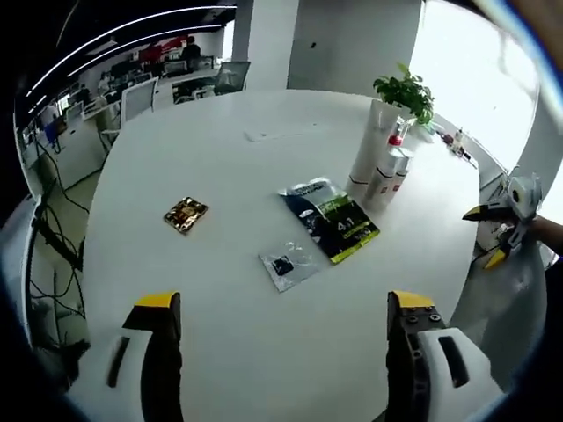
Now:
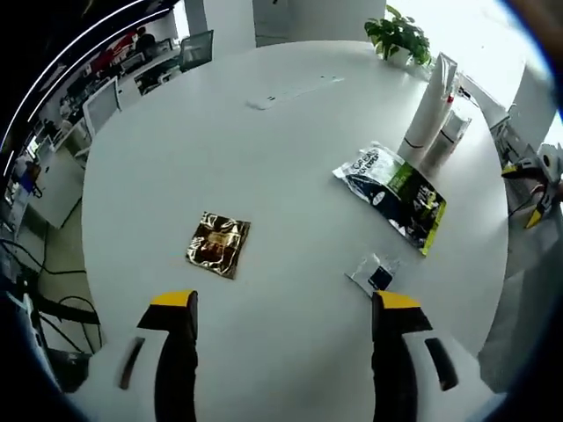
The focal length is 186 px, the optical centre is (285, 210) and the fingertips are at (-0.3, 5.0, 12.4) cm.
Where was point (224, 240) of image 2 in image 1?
[190, 213]
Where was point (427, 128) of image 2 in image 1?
[367, 166]
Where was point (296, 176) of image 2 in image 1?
[251, 189]
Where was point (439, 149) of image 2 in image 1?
[375, 184]
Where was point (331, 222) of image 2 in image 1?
[262, 221]
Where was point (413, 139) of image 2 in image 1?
[354, 175]
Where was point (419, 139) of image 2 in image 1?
[358, 175]
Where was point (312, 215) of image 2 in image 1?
[251, 214]
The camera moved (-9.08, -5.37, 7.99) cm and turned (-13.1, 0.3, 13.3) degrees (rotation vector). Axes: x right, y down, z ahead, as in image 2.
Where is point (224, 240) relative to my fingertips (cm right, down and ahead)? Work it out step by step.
Match in image 1: (190, 213)
Lens distortion: small
Corrected for the turn = (190, 213) rotated by (13.1, -0.3, -13.3) degrees = (186, 193)
Parallax in y = 193 - 240 = -47 px
Pixels from centre = 193 - 210 = -17 px
Depth = (focal length * move down - pixels from centre * move ahead) / parallax = (186 * (-5.37) - (-17) * 7.99) / (-47) = (-998.82 - (-135.83)) / (-47) = -862.99 / (-47) = 18.4 cm
Right of the camera ≈ -6.3 cm
Down from the camera ≈ 3.1 cm
Offset = (right, down, depth) - fingertips = (-6.3, 3.1, 18.4) - (-0.3, 5.0, 12.4) = (-6.0, -1.9, 6.0) cm
Would closing now pinch that exact spot? no
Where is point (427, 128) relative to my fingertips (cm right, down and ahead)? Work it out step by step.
Match in image 1: (367, 166)
Lens distortion: too large to triangulate
Depth by eye ≈ 18.2 cm
Right of the camera ≈ 19.8 cm
Down from the camera ≈ -11.3 cm
Offset = (right, down, depth) - fingertips = (19.8, -11.3, 18.2) - (-0.3, 5.0, 12.4) = (20.1, -16.3, 5.8) cm
Would closing now pinch that exact spot? no
